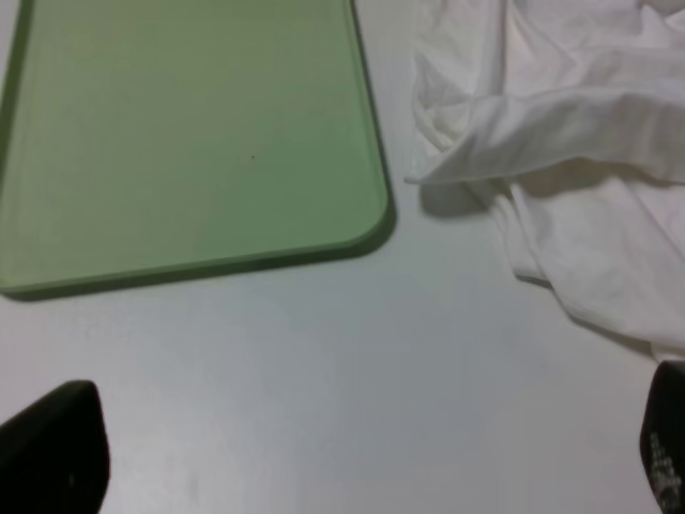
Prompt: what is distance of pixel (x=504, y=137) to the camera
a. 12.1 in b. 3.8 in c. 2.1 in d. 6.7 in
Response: a. 12.1 in

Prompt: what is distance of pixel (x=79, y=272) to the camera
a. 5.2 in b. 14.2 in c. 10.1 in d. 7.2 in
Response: b. 14.2 in

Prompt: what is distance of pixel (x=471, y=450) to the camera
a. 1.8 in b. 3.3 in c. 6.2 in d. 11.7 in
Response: d. 11.7 in

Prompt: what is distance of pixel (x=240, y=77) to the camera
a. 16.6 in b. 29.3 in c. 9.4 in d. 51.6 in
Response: a. 16.6 in

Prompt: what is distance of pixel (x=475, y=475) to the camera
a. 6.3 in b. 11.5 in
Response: b. 11.5 in

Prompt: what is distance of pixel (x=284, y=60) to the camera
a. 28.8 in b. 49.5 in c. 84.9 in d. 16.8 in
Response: d. 16.8 in

